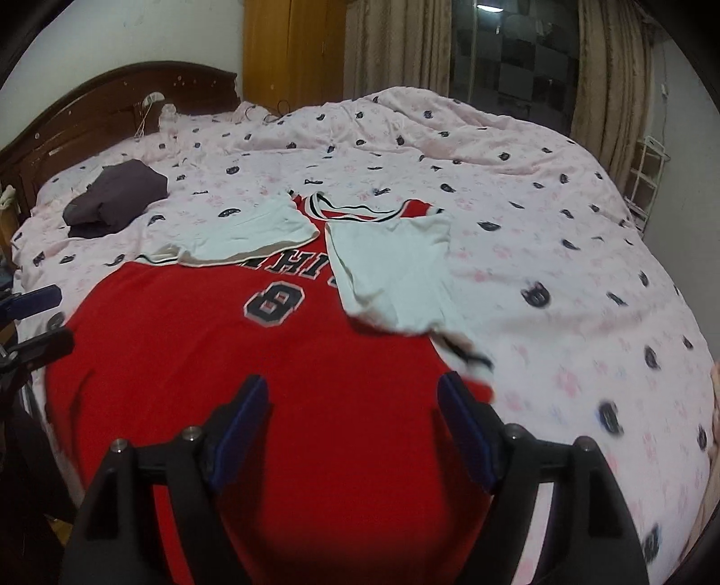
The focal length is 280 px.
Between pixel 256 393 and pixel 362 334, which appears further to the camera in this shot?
pixel 362 334

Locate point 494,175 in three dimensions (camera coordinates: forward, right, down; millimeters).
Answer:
(530, 327, -294)

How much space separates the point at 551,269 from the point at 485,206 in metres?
0.173

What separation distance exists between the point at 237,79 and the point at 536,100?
6.723 feet

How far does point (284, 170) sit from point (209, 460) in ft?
1.864

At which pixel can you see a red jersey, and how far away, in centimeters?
(270,360), 14.8 centimeters

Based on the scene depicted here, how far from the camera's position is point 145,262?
0.214 m

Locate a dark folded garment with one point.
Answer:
[117,198]

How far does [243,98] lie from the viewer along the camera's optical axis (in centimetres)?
142.6

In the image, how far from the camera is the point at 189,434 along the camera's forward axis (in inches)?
2.63

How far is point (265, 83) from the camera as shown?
1308mm

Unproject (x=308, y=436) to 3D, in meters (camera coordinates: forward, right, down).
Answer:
(0.119, -0.021, 0.063)

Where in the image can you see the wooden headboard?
(90, 117)

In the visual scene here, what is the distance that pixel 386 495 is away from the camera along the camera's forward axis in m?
0.097

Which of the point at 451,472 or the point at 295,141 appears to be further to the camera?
the point at 295,141

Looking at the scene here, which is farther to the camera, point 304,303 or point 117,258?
point 117,258

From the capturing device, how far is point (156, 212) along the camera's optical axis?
0.360 metres

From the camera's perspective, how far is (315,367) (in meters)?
0.149

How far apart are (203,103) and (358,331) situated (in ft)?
5.897

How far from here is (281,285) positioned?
0.665ft
